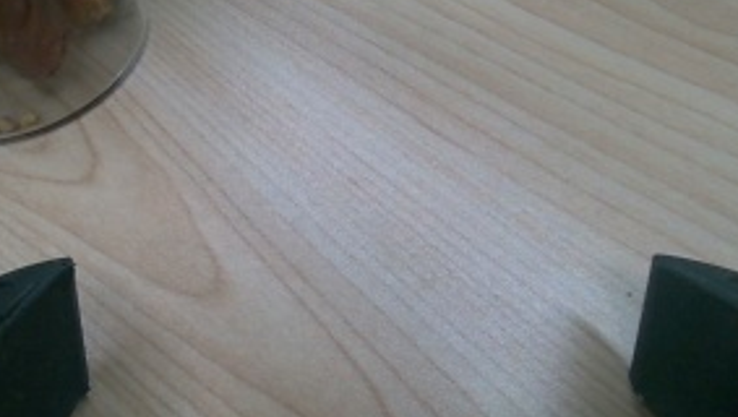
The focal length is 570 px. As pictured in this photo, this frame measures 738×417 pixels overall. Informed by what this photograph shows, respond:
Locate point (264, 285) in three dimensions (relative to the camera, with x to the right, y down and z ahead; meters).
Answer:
(-0.019, 0.014, 0.101)

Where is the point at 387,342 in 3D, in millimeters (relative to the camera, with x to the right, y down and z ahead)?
(3, 23, 98)

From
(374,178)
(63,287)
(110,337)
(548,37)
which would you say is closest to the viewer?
(63,287)

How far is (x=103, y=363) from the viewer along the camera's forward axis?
3.57 inches

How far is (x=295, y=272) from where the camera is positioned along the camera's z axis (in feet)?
0.34

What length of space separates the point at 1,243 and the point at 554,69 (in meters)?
0.12

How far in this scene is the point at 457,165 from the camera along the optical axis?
118mm

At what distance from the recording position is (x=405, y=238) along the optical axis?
0.11m

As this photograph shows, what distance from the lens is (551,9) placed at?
0.14 meters

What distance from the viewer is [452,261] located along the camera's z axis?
0.11 meters

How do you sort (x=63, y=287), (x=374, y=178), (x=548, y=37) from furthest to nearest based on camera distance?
1. (x=548, y=37)
2. (x=374, y=178)
3. (x=63, y=287)

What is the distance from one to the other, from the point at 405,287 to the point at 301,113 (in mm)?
44

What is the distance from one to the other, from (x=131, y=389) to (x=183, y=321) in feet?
0.05

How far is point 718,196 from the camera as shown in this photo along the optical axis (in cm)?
12.0

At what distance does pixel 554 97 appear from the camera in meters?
0.13

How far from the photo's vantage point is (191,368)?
92mm

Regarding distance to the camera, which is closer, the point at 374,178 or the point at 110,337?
the point at 110,337

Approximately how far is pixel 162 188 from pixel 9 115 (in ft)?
0.11

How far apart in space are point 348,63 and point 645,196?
67 mm

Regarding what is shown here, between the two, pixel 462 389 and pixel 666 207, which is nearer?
pixel 462 389

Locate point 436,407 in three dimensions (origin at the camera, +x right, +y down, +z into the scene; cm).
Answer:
(1.1, 3.3, 9.4)

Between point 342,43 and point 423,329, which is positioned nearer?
point 423,329

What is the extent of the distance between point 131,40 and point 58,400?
83 mm
